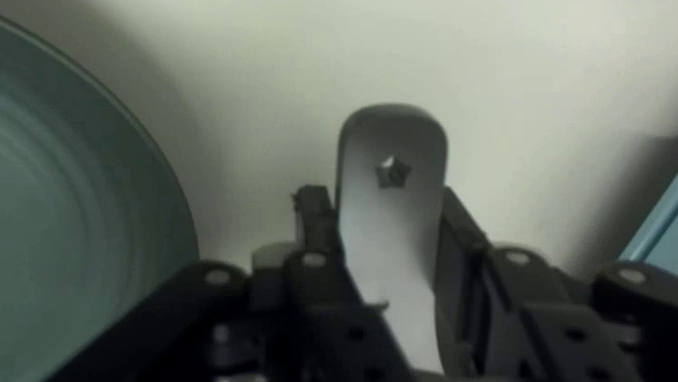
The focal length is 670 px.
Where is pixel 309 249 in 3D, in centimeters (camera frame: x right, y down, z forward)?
(-0.6, 1.1, 13.3)

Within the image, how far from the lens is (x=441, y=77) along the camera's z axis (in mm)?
283

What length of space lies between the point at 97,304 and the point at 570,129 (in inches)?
8.98

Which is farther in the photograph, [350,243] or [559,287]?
[350,243]

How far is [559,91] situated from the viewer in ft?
1.009

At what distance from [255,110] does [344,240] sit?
0.429 feet

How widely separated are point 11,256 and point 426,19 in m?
0.193

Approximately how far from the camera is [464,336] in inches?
5.90

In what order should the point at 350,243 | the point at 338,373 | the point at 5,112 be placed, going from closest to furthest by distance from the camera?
the point at 338,373 → the point at 350,243 → the point at 5,112

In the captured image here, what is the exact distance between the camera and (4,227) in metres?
0.253

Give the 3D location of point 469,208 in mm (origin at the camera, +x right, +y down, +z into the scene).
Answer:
(62, 8, 334)

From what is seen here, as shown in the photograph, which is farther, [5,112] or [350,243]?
[5,112]

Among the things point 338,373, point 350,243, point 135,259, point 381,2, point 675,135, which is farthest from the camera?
point 675,135

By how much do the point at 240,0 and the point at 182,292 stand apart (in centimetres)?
14.9

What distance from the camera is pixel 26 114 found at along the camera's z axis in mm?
230

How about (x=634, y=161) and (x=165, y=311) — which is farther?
(x=634, y=161)

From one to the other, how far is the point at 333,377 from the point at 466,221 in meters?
0.070

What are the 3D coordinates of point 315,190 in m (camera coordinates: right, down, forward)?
(-0.006, 0.000, 0.161)

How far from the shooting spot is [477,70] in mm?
287

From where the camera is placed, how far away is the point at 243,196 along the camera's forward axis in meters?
0.288

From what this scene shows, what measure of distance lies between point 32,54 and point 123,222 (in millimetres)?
91

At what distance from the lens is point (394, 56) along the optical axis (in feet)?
0.887

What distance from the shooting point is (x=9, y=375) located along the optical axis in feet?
0.956
